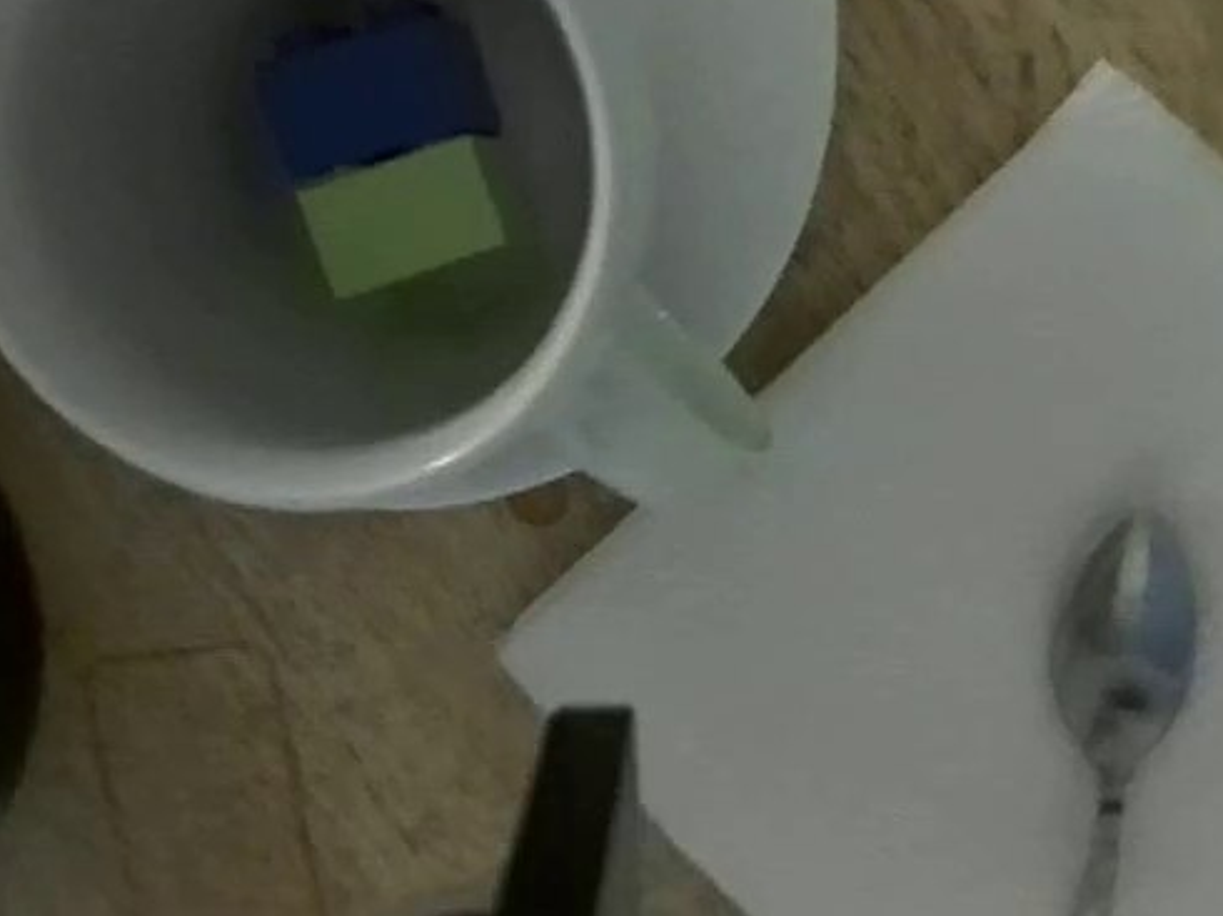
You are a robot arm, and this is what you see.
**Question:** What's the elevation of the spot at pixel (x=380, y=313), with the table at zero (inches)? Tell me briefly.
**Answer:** The spot at pixel (x=380, y=313) is 1.3 in above the table.

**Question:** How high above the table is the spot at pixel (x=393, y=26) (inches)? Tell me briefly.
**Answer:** The spot at pixel (x=393, y=26) is 1.7 in above the table.

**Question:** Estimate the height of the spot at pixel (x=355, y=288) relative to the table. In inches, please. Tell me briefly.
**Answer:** The spot at pixel (x=355, y=288) is 1.8 in above the table.

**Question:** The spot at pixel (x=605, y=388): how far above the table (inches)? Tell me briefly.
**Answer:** Measured up from the table, the spot at pixel (x=605, y=388) is at 3.6 in.

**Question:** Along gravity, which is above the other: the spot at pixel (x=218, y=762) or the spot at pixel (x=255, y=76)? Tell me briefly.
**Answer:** The one that's higher is the spot at pixel (x=255, y=76).

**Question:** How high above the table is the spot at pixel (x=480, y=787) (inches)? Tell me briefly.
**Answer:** Relative to the table, the height of the spot at pixel (x=480, y=787) is 0.0 in.

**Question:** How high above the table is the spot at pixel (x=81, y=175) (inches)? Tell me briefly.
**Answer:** Relative to the table, the height of the spot at pixel (x=81, y=175) is 3.4 in.

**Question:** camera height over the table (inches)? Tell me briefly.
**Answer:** The lens's height over the table is 14.0 in.

